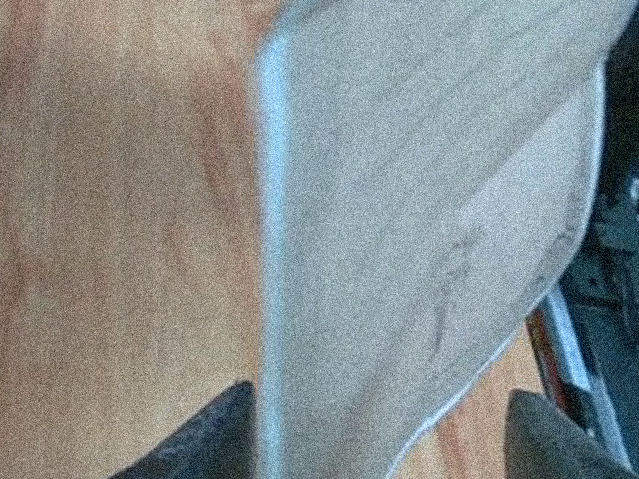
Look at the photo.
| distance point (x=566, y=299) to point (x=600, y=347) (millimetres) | 32 |
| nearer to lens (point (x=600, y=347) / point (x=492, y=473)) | point (x=492, y=473) |
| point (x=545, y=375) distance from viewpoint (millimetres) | 478 |
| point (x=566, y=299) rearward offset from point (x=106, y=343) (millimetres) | 126 |
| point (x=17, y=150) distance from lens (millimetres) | 405 |
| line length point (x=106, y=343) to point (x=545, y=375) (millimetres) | 236 |
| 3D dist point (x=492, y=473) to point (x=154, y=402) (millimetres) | 156 |
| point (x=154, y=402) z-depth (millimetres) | 361 |
